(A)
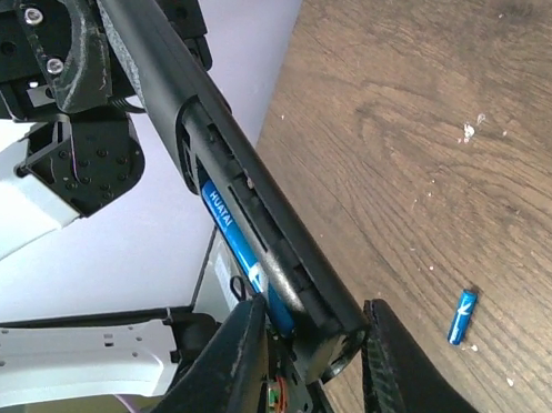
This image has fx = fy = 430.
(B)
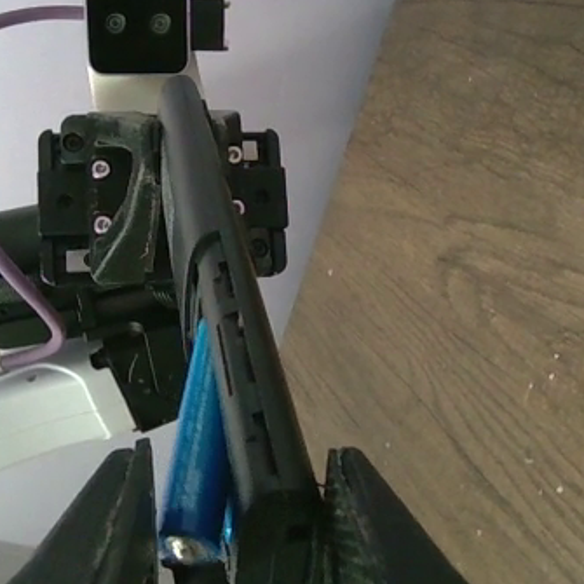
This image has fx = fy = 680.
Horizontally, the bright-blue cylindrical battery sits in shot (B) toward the left.
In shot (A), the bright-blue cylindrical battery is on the right.
